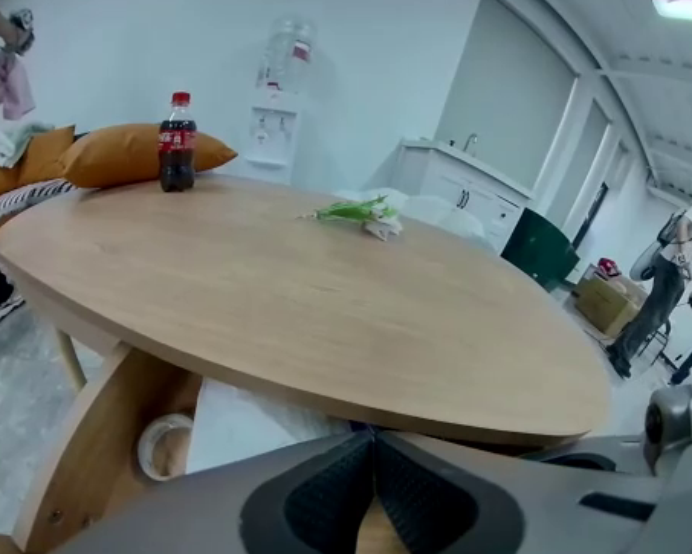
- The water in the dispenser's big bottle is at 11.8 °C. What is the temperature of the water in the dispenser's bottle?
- The water in the dispenser's bottle is at 11.8 °C.
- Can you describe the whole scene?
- A rounded wooden table with an open drawer stands in a white-walled room, with a bottle of dark drink, an orange cushion and some white flowers with green stems on or near it. Behind it are a water dispenser and a white cabinet with a tap. Part of a person and a cardboard box can be seen on the right, and the gripper is at the bottom.
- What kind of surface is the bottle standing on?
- It is standing on a light wooden table top with a rounded edge.
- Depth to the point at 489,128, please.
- 169.4 centimetres
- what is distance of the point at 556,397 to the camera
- 10.7 centimetres
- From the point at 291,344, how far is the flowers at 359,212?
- 22.2 centimetres
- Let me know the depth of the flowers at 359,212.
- 29.7 centimetres
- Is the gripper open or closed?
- It looks closed.
